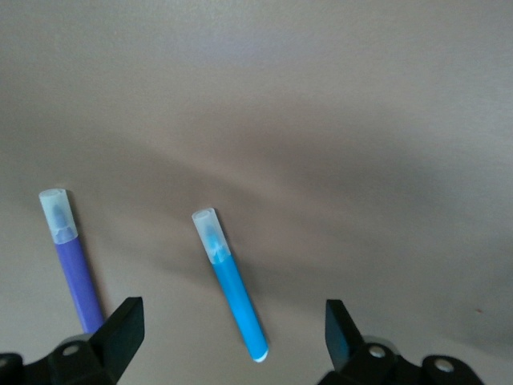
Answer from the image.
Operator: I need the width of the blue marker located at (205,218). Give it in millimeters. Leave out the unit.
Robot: 14
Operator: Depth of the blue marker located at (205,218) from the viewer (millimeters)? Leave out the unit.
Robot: 201
